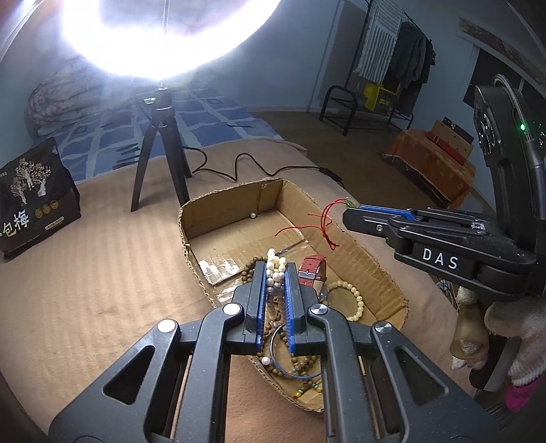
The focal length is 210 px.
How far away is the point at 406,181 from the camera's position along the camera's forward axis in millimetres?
1309

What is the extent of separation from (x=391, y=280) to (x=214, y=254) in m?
0.223

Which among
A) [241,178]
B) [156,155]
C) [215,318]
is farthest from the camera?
[156,155]

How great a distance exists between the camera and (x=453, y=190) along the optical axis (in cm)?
103.4

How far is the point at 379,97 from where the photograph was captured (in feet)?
5.300

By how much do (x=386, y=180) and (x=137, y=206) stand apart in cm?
138.3

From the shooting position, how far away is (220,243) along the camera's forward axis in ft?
0.908

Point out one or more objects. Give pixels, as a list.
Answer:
- white pearl strand (275, 262)

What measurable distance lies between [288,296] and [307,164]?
1.424 feet

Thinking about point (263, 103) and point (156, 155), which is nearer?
point (156, 155)

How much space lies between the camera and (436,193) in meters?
1.207

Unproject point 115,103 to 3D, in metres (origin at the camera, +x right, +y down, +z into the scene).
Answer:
(-0.695, -0.491, 0.632)

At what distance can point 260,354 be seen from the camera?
18.1 centimetres

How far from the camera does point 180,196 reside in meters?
0.273

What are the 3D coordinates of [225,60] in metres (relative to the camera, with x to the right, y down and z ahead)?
(-0.350, -1.130, 1.207)

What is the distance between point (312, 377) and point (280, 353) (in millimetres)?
44

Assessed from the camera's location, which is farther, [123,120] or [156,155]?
[123,120]

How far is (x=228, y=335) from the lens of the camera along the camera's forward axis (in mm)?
67
